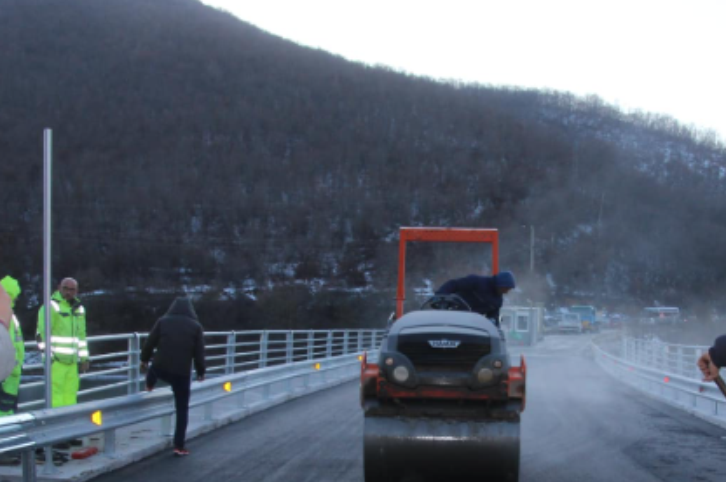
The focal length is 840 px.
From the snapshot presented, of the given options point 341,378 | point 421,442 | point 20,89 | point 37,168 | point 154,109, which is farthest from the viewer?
point 154,109

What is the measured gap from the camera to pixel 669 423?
43.2 ft

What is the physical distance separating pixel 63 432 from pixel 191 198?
5025cm

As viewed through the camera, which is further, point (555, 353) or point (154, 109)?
point (154, 109)

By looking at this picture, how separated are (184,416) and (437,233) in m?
3.66

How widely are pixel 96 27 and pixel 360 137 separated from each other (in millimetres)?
28988

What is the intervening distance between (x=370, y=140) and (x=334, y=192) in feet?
36.3

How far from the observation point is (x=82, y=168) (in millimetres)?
53425

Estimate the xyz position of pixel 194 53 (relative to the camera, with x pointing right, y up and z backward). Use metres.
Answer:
(-14.68, 16.55, -80.64)

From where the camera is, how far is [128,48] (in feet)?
261

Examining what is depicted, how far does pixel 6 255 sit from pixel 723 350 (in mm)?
36115

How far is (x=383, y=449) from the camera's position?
25.3 feet

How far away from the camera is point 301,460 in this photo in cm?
966

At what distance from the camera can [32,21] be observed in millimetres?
81858

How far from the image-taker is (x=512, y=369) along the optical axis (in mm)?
7834

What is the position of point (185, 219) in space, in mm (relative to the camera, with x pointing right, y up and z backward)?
(-10700, 1190, -54460)

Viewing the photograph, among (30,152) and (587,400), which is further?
(30,152)

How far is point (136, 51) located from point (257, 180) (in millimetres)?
22762

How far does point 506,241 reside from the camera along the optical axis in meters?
70.3

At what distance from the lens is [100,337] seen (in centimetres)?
1100

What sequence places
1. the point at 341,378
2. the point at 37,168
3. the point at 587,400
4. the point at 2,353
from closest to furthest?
the point at 2,353 → the point at 587,400 → the point at 341,378 → the point at 37,168

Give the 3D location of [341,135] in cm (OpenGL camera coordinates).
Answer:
(-162, 890, -7457)

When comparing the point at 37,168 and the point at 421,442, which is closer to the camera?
the point at 421,442
